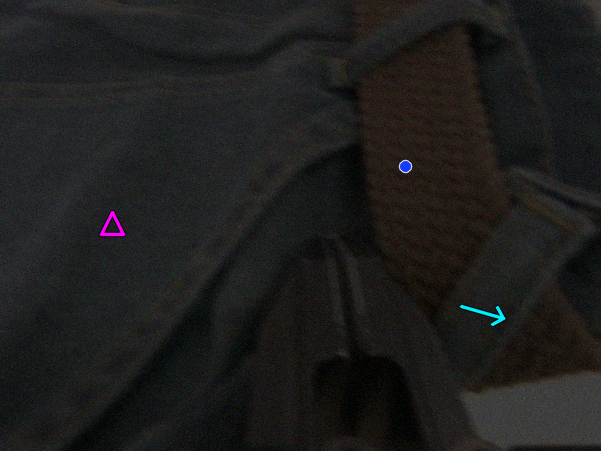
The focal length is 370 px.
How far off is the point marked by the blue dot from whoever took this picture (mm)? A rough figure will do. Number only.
87
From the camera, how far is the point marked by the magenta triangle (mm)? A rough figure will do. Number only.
95
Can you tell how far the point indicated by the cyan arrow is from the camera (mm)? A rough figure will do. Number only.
68
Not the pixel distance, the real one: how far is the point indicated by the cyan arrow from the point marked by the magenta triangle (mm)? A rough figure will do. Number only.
92
